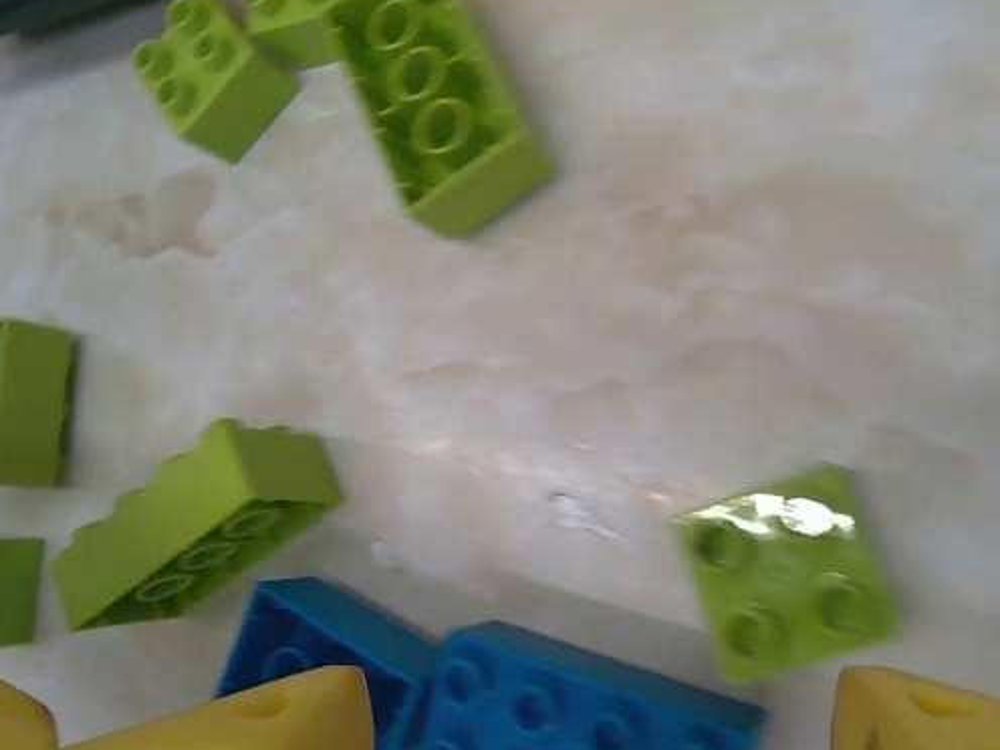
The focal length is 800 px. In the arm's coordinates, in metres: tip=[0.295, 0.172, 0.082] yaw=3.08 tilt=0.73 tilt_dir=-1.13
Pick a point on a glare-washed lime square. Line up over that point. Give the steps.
Glare-washed lime square: pixel (791, 571)
Where the gripper would land: (714, 653)
Gap right in the picture ~ 0.013 m
Gap up in the picture ~ 0.015 m
Picture right, in the arm's axes = (cos(yaw), sin(yaw)) = (cos(3.08), sin(3.08)) = (-0.998, 0.062)
Picture up, in the arm's axes = (-sin(yaw), cos(yaw)) = (-0.062, -0.998)
Move = gap right * picture right + gap up * picture up = 0.013 * (-0.998, 0.062) + 0.015 * (-0.062, -0.998) = (-0.014, -0.014) m
Target = tip + move = (0.295, 0.172) + (-0.014, -0.014) = (0.281, 0.158) m
Length of the move = sqrt((-0.014)**2 + (-0.014)**2) = 0.01980 m
Lined up to begin with (within 0.02 m)? 0.01980 < 0.02, so yes
